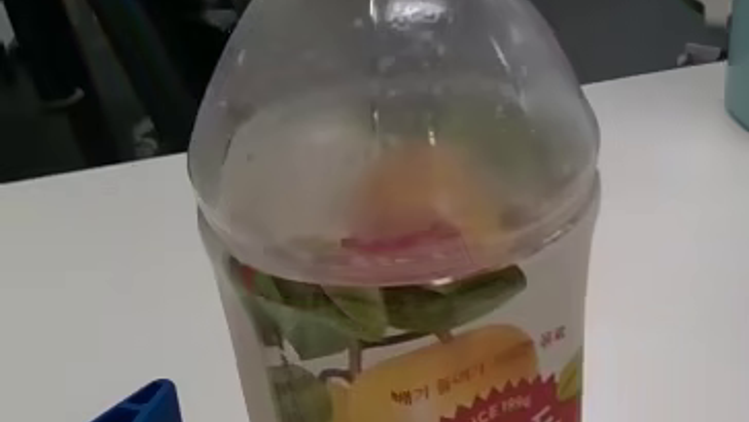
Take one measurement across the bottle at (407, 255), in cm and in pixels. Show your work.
Real size ≈ 5.8 cm
Endpoints: (210, 255), (587, 255)
Size in the image = 587 − 210 = 377 px
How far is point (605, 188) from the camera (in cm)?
40.9
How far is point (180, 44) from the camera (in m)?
0.787
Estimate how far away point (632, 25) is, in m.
3.321
